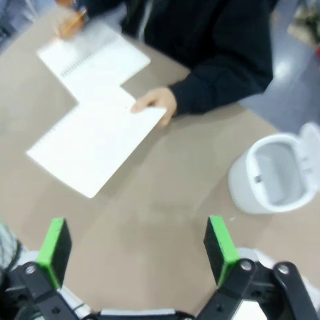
In this image, which is closer: pixel (26, 67) or pixel (154, 249)?
When pixel (26, 67) and pixel (154, 249) are compared by distance to the camera, the closer is pixel (154, 249).
Guess how far the person at pixel (225, 63) is from the lens. Give it in centimetres.
The distance between the lens and the person at pixel (225, 63) is 49.7 cm.
From this vantage point, how far off is pixel (211, 15), in centimetres?
Looking through the camera, pixel (211, 15) is about 45.5 cm away.
Can you estimate how far the person at pixel (225, 63) is from pixel (26, 67), in centimetres?
The 3D distance between pixel (26, 67) and the person at pixel (225, 63) comes to 55.8 cm.
What is the distance between the camera and pixel (308, 120), in centimetres?
The distance from the camera to pixel (308, 120) is 147.1 cm.
Compared with pixel (236, 39), is pixel (254, 199) farther from the camera? Return a boolean.
false
Camera distance of pixel (54, 124), in centimetres?
The distance between the lens and pixel (54, 124) is 55.9 cm.
Please compute the straight-line distance between pixel (154, 249) and pixel (236, 39). Give it in centimetres.
Pixel (154, 249) and pixel (236, 39) sit about 47.8 cm from each other.
